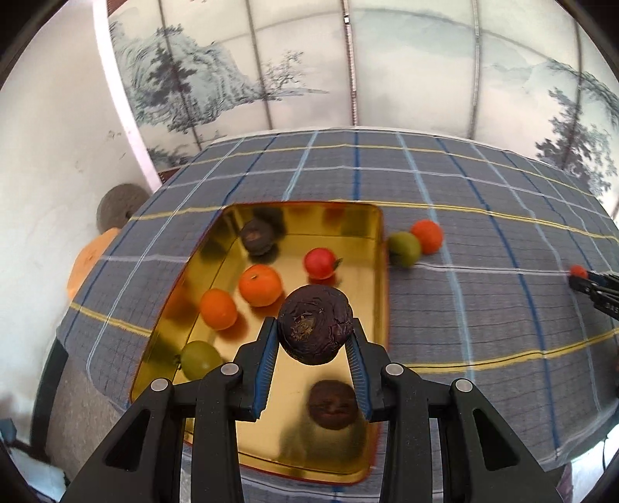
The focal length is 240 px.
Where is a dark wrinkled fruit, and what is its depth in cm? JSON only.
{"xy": [314, 320], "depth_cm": 10.1}
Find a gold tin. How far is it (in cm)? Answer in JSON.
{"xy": [284, 444], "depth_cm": 13.9}
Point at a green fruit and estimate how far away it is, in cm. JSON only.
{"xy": [405, 247], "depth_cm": 21.5}
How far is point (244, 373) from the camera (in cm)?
7.3
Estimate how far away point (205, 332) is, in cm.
20.8
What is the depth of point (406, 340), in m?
0.182
